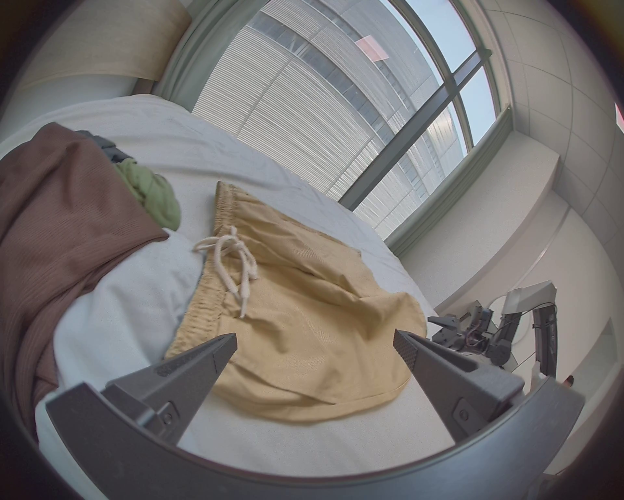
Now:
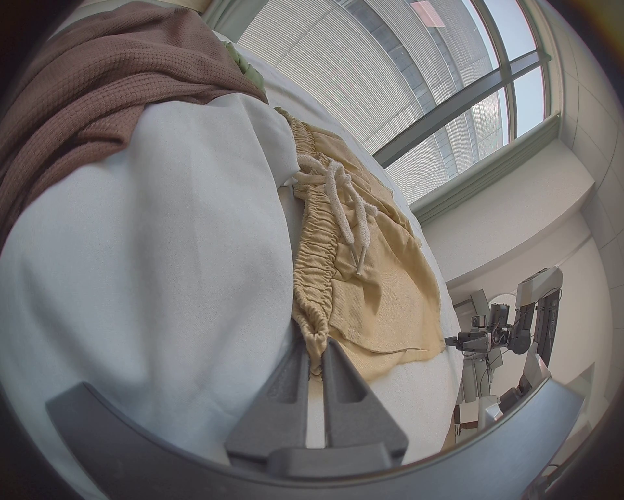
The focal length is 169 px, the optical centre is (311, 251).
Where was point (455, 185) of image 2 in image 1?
[429, 206]
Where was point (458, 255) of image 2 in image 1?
[446, 273]
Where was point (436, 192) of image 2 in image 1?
[412, 217]
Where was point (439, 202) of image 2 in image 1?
[417, 225]
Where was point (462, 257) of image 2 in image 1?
[451, 274]
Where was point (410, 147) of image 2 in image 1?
[378, 180]
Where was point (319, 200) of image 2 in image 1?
moved
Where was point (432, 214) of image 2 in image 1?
[412, 238]
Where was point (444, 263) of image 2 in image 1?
[434, 283]
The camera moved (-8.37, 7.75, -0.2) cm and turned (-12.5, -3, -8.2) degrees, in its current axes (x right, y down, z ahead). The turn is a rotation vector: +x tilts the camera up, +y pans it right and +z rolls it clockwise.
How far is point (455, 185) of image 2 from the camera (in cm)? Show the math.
Same point in image 1: (429, 206)
Lens distortion: too large to triangulate
Depth by eye ≈ 135.5 cm
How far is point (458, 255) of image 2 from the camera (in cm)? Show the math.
Same point in image 1: (446, 273)
Lens distortion: too large to triangulate
Depth by eye ≈ 153.5 cm
